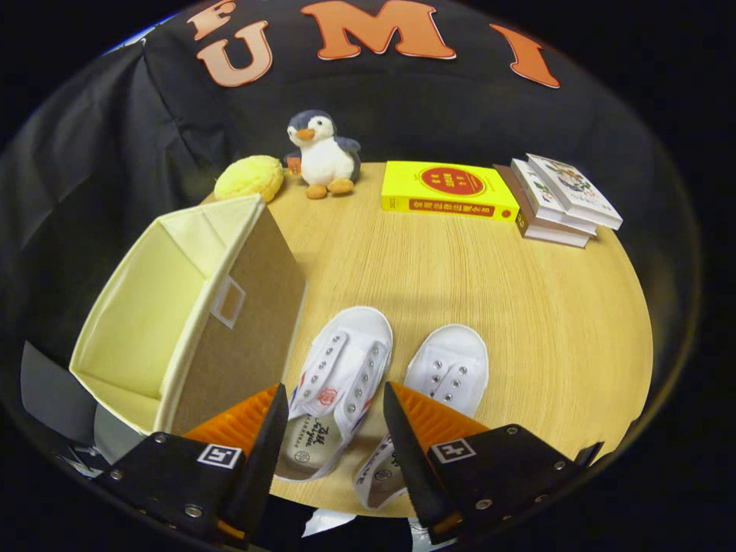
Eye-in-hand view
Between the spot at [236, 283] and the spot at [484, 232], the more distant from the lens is the spot at [484, 232].
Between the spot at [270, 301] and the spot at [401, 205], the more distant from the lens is the spot at [401, 205].
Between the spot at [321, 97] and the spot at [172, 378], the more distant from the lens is the spot at [321, 97].
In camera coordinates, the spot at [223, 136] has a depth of 73.1 cm.
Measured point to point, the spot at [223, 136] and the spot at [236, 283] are 96.5 cm apart.
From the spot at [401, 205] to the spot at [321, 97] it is 48.5 cm.
